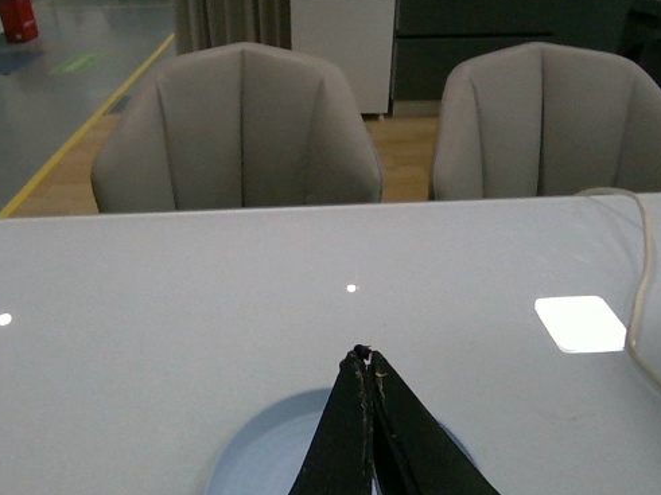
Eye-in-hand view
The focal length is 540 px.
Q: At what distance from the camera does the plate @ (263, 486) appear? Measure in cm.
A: 40.1 cm
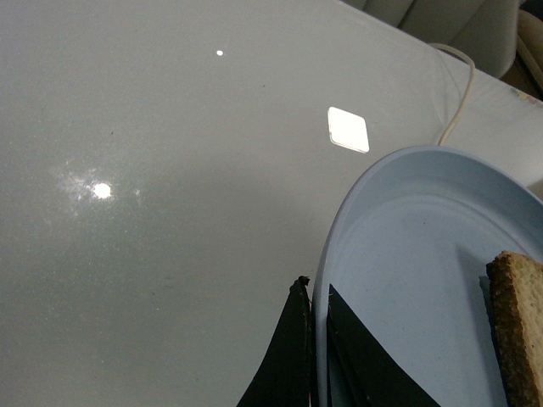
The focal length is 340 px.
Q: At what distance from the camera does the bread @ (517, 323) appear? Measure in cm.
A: 13.7 cm
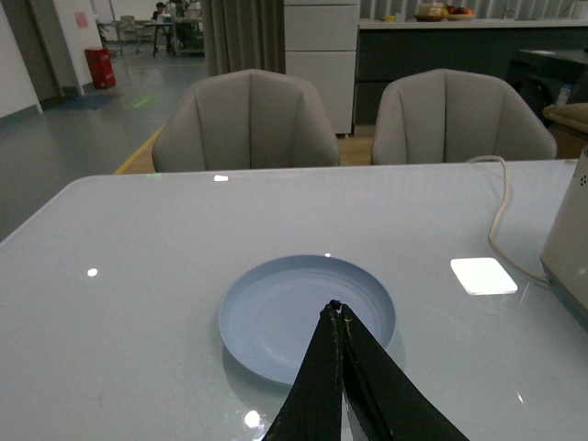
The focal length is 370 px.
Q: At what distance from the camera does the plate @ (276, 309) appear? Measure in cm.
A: 45.0 cm
